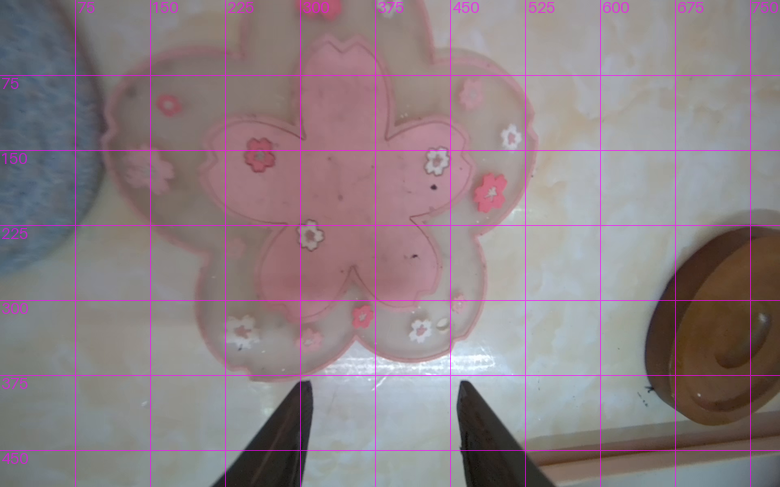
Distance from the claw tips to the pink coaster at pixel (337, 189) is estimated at 71 mm.
